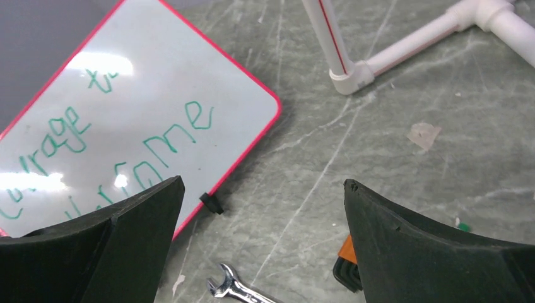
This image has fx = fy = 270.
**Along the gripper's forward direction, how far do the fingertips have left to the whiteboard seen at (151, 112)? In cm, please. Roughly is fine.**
22

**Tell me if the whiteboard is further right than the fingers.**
no

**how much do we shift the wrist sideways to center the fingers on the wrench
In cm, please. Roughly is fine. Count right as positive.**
-5

